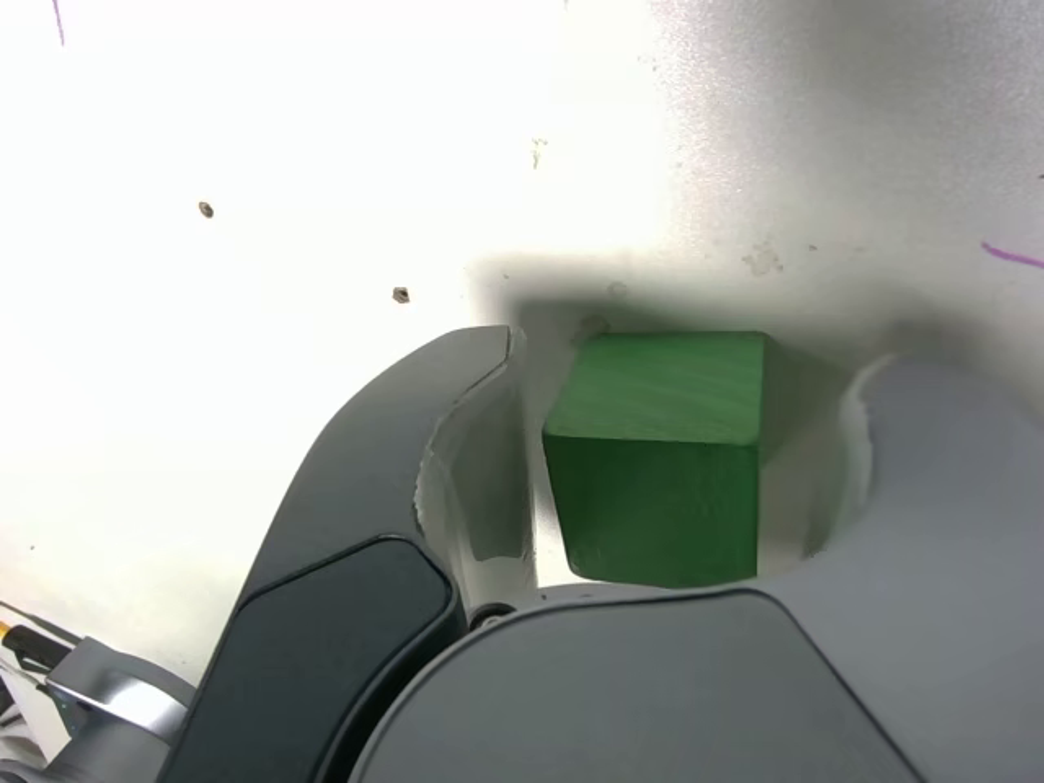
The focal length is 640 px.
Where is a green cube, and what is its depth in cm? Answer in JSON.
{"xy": [654, 424], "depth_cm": 11.8}
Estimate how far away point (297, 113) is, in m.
0.14
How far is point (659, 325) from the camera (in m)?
0.14
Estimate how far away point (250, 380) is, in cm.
20.2
